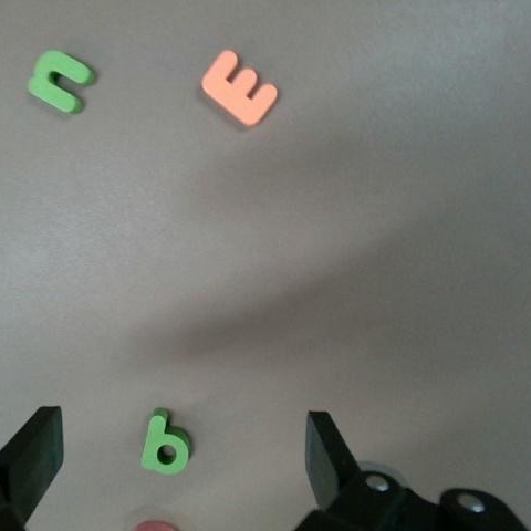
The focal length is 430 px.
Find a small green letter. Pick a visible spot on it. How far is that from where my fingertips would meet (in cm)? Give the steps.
Where the fingertips would meet: at (184, 432), depth ≈ 16.4 cm
Small green letter: at (162, 436), depth ≈ 22.5 cm
Ahead = object depth − fingertip depth = 22.5 − 16.4 = 6.1 cm
Right of the fingertips ≈ -1.6 cm
Down from the fingertips ≈ 2.5 cm
Total distance = √(ahead² + right² + down²) = √(6.1² + (-1.6)² + 2.5²) = 6.8 cm
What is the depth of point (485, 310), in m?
0.211
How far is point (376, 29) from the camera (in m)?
0.193
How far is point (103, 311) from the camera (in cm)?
22.3
